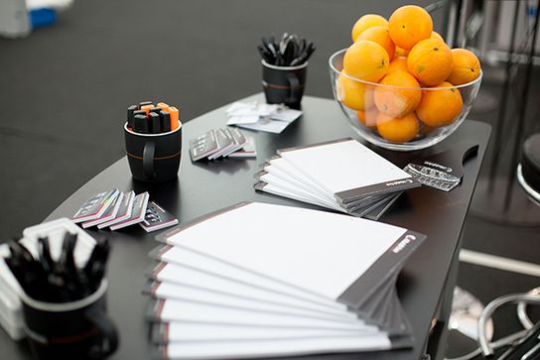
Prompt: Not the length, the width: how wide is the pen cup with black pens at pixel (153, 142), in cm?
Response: 8.2 cm or so.

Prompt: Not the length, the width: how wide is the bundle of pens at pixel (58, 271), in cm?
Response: 10.8 cm or so.

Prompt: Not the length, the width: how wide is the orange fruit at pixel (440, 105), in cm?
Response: 7.6 cm or so.

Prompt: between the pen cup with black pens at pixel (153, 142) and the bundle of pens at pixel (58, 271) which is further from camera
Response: Looks like the pen cup with black pens.

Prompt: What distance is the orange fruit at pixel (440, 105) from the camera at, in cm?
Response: It's roughly 160.6 cm from the lens.

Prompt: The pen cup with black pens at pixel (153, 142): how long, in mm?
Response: Roughly 120 mm.

